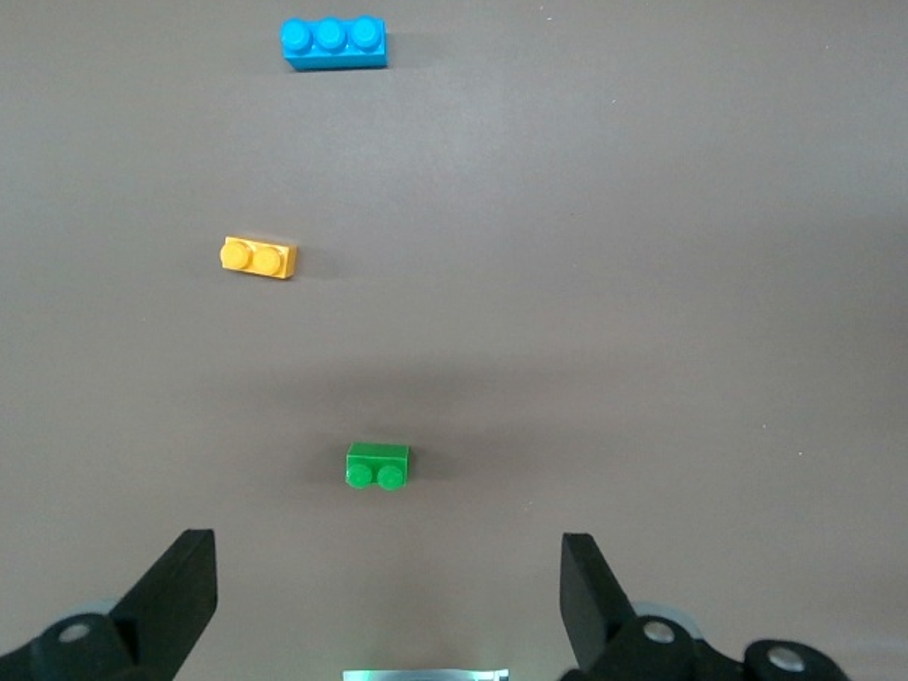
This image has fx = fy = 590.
Is the green brick less than 26cm from the gripper's fingertips? Answer yes or no.
Answer:
No.
